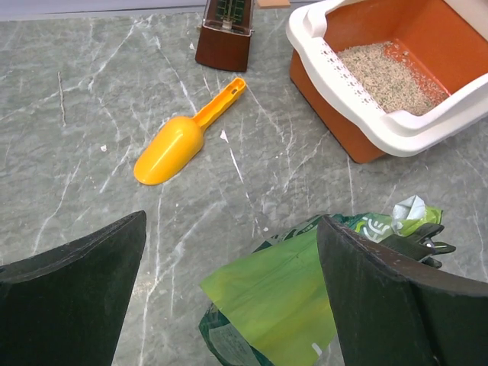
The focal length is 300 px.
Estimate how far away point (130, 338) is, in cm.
33.6
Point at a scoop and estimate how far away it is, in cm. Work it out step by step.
Location: (178, 141)
Edge pixels: (176, 116), (203, 142)
Apparent size = sqrt((203 - 176)**2 + (142 - 116)**2) = 37 px
True size ~ 5.1 cm
Depth = focal length * true size / apparent size = 300 * 5.1 / 37 = 41.4 cm
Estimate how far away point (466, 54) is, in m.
0.568
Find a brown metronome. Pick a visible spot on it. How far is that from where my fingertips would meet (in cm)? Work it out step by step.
Where the fingertips would meet: at (231, 220), depth ~ 14.9 cm
Brown metronome: at (224, 43), depth ~ 48.4 cm
Forward = object depth - fingertip depth = 48.4 - 14.9 = 33.5 cm
Right of the fingertips ~ -2.4 cm
Down from the fingertips ~ -24.7 cm
Distance = sqrt(forward**2 + right**2 + down**2) = sqrt(33.5**2 + (-2.4)**2 + (-24.7)**2) = 41.7 cm
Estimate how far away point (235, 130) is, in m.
0.482
